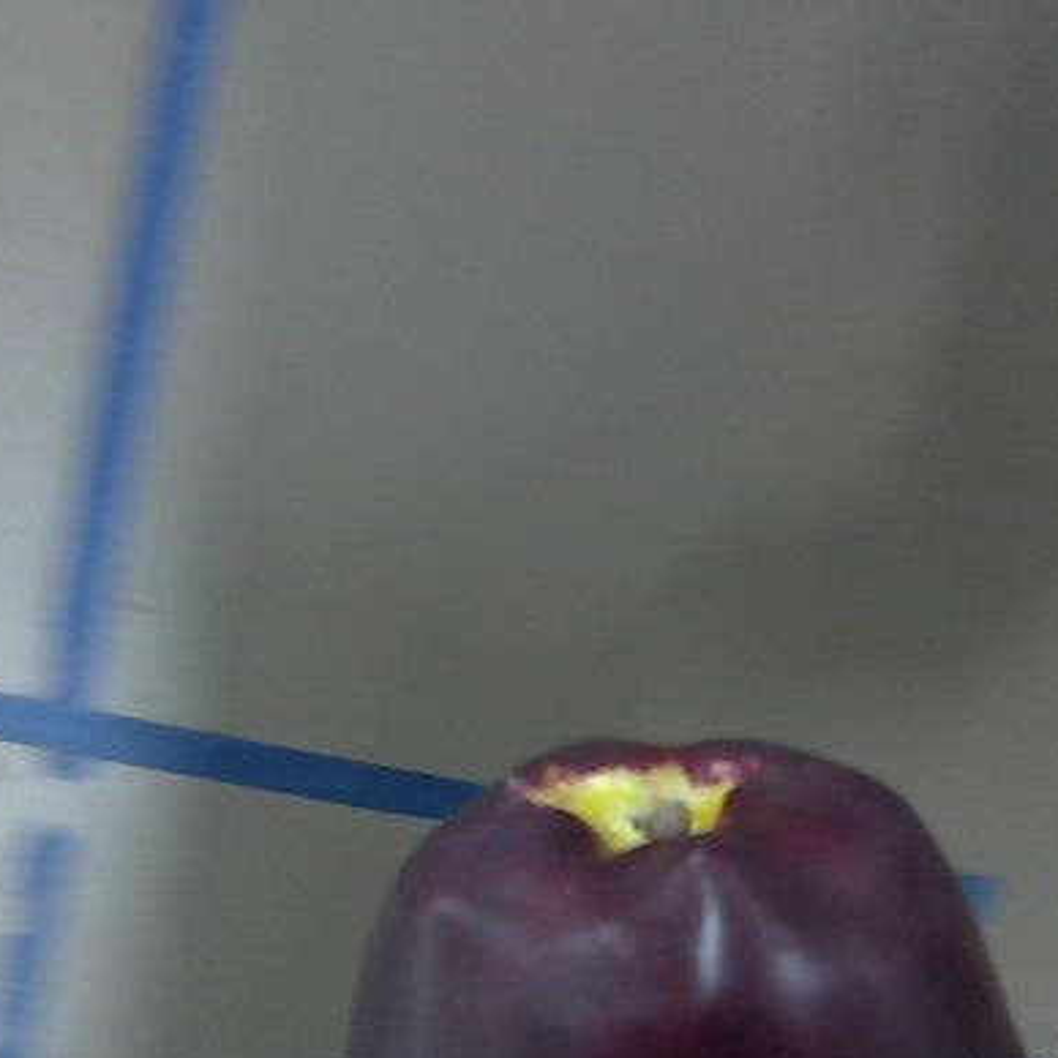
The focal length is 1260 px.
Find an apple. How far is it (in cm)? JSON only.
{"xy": [683, 1048], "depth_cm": 14.3}
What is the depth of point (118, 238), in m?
0.234
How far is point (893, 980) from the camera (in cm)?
15.0
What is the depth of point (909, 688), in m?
0.263
